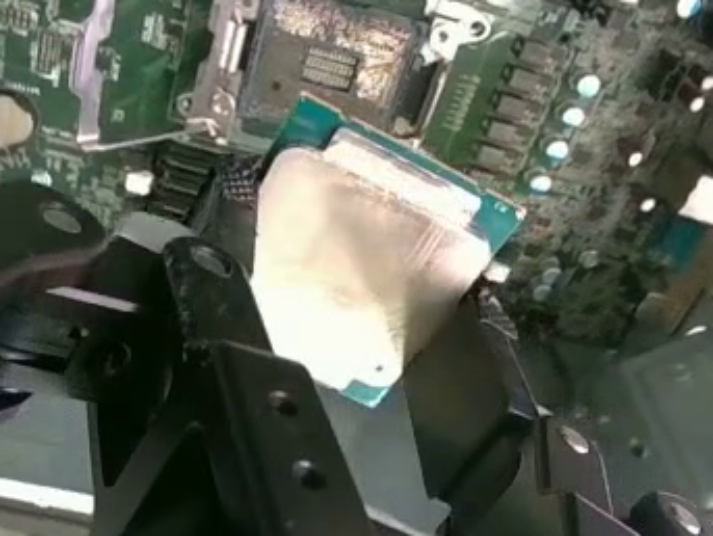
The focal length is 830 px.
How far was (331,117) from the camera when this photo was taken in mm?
136

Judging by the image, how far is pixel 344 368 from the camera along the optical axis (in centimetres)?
16.0

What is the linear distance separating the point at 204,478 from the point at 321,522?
0.65 inches

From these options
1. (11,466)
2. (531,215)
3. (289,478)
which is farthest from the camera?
(531,215)

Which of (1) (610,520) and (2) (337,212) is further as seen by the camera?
(2) (337,212)

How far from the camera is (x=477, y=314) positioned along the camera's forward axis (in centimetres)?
14.7

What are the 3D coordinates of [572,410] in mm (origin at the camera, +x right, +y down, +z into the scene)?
(86, 57, 333)

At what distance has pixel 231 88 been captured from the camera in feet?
1.00

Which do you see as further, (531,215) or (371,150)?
(531,215)

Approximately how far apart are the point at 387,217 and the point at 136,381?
0.06 m

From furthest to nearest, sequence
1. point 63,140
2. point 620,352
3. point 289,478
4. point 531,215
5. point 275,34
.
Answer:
point 620,352 > point 531,215 > point 63,140 > point 275,34 > point 289,478

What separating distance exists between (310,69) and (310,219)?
0.571ft

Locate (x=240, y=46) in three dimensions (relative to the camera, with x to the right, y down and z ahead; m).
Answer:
(-0.042, -0.078, 0.295)

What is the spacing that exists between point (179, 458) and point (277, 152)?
0.06 metres

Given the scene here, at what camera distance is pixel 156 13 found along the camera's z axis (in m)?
0.29

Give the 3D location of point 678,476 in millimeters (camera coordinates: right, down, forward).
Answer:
(107, 70, 279)

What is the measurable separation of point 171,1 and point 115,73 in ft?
0.12

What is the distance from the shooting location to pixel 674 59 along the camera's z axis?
312 mm

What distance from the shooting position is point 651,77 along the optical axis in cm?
31.7

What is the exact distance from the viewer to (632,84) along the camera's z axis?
31.8 cm

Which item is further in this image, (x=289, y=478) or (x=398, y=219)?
(x=398, y=219)

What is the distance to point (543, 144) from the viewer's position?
1.072 feet
